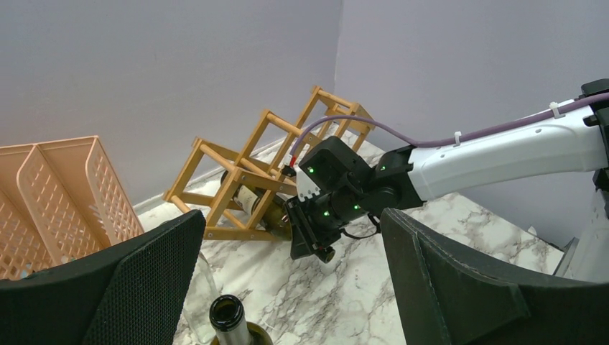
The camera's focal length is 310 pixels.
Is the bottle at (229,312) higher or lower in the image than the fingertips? lower
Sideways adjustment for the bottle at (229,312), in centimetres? 6.0 centimetres to the left
